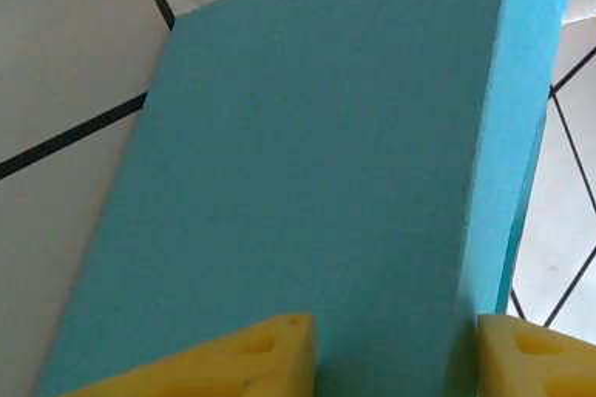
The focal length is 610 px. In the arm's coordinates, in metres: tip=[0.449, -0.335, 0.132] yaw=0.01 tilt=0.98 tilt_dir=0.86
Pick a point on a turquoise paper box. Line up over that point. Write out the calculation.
Turquoise paper box: pixel (329, 162)
Spot straight below the gripper: (392, 343)
Error right in the image ≈ 0.000 m
Error up in the image ≈ 0.029 m
Image right, in the arm's axes = (cos(yaw), sin(yaw)) = (cos(0.01), sin(0.01)) = (1.000, 0.010)
Image up, in the arm's axes = (-sin(yaw), cos(yaw)) = (-0.010, 1.000)
Move = error right × image right + error up × image up = 0.000 × (1.000, 0.010) + 0.029 × (-0.010, 1.000) = (0.000, 0.029) m
Target = tip + move = (0.449, -0.335) + (0.000, 0.029) = (0.449, -0.306) m
Distance to move = √(0.000² + 0.029²) = 0.029 m
Lined up before the move (within 0.02 m)? 0.029 ≥ 0.02, so no
